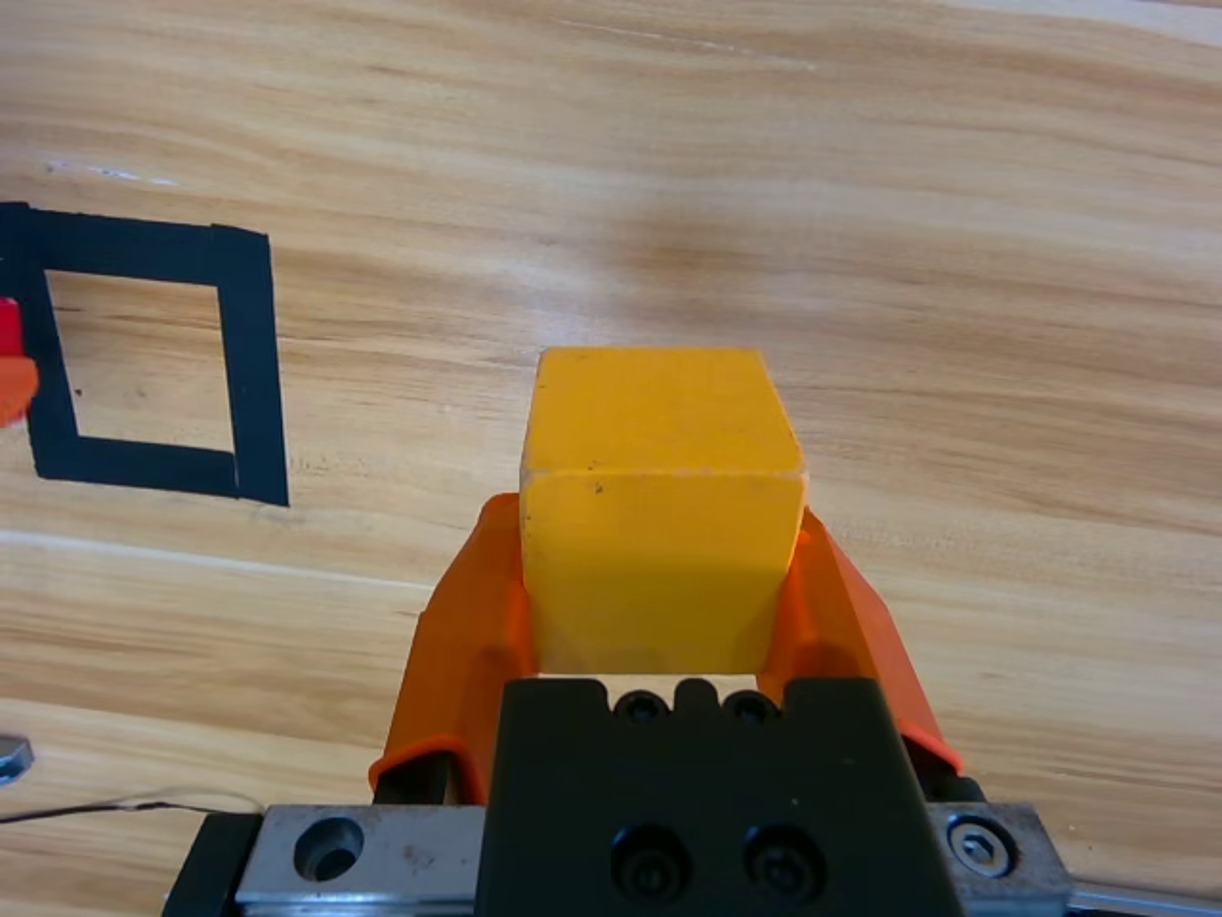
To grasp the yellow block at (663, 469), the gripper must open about four centimetres.
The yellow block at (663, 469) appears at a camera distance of ten centimetres.
